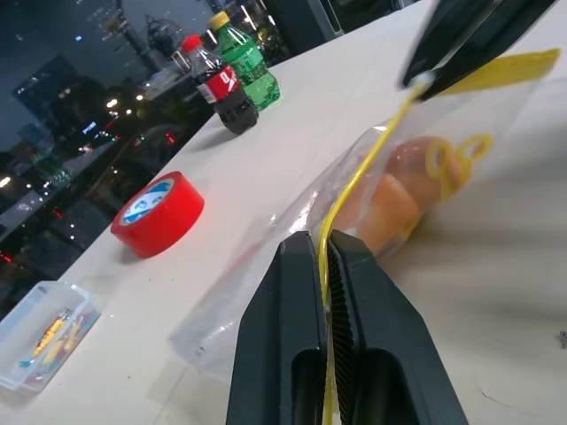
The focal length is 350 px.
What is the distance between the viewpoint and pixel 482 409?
13.0 centimetres

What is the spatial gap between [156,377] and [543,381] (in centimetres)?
22.0

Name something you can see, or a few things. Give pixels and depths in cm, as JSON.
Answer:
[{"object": "orange snack", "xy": [390, 199], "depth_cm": 16.7}]

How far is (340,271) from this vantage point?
7.6 centimetres

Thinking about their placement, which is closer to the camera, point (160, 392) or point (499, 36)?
point (499, 36)

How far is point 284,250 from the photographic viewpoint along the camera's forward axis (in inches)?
3.24

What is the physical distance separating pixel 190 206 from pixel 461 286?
1.016 ft

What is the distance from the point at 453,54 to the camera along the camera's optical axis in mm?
119

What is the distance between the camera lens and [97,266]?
46.7cm

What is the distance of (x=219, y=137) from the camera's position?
60.4 centimetres

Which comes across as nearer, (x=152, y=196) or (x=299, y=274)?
(x=299, y=274)

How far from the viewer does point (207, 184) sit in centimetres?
47.0

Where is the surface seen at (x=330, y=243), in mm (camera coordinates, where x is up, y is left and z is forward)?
(-7, -11, 88)

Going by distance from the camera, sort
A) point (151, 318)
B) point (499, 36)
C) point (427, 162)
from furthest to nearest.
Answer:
point (151, 318) → point (427, 162) → point (499, 36)

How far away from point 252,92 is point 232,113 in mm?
63

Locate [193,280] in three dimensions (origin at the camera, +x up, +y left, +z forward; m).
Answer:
(-0.057, 0.082, 0.314)

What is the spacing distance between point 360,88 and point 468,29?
328 mm

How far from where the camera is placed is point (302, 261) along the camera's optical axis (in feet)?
0.255
